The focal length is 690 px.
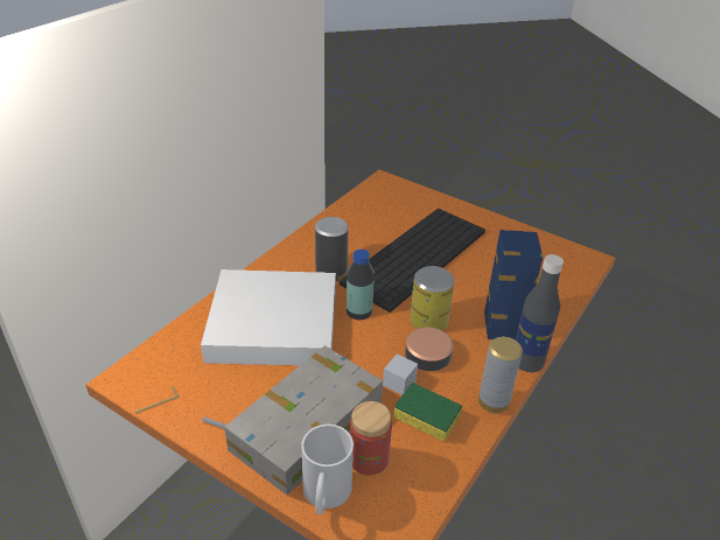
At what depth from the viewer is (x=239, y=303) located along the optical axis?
4.183ft

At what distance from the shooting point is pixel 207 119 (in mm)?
1443

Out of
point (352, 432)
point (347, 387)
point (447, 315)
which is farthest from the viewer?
point (447, 315)

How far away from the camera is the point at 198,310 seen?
132.5 cm

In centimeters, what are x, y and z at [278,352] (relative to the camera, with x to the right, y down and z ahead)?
(-14.2, 14.4, 119.9)

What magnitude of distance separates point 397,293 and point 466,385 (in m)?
0.25

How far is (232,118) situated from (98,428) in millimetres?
738

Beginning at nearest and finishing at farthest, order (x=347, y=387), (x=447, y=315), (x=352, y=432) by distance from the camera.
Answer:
(x=352, y=432) → (x=347, y=387) → (x=447, y=315)

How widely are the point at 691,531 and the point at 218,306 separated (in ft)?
4.42

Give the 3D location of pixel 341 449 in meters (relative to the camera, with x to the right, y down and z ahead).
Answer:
(-0.027, 0.265, 1.014)

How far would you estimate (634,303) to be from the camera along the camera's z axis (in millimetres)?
2437

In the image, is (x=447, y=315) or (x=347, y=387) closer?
(x=347, y=387)

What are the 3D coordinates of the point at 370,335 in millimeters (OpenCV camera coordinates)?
(20, 122, 1285)

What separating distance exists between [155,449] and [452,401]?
926mm

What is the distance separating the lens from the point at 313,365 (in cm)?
114.0

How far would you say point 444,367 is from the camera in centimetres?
121.8

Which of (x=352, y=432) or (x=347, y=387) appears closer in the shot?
(x=352, y=432)

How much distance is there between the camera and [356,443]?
1.00 metres

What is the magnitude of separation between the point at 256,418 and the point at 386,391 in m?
0.24

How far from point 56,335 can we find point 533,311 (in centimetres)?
88.6

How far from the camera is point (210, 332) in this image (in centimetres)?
121.3

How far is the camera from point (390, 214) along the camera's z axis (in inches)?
63.29
